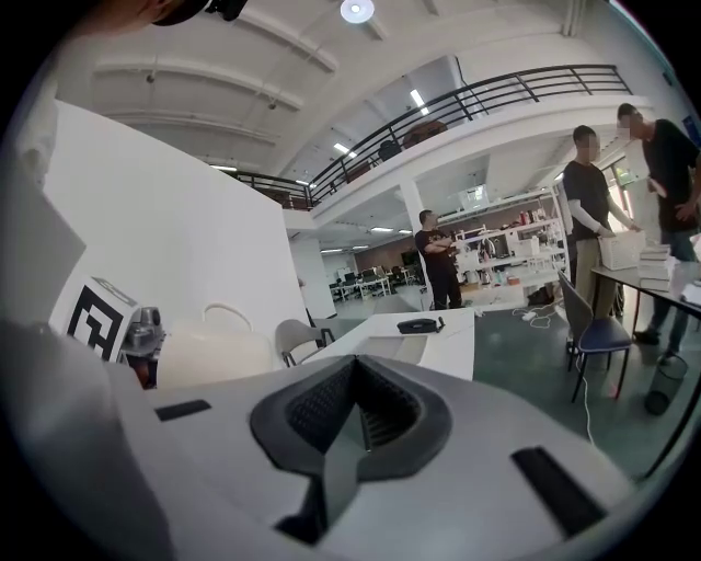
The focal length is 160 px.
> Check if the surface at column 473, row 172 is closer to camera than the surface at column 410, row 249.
Yes
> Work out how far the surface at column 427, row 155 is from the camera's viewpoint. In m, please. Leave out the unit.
2.14
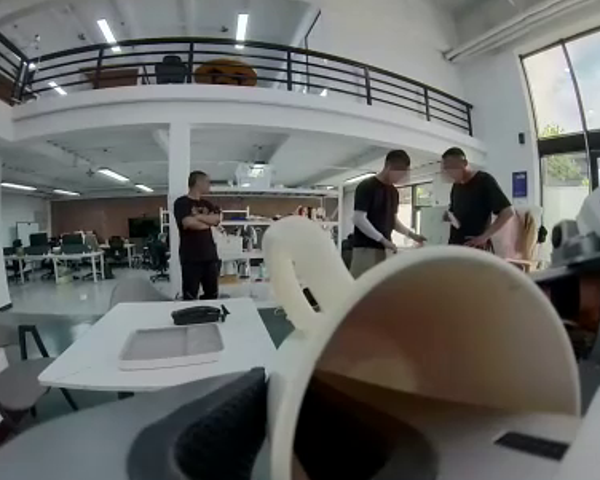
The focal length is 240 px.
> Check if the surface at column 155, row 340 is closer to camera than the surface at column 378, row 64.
Yes
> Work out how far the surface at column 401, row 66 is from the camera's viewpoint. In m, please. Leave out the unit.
3.81
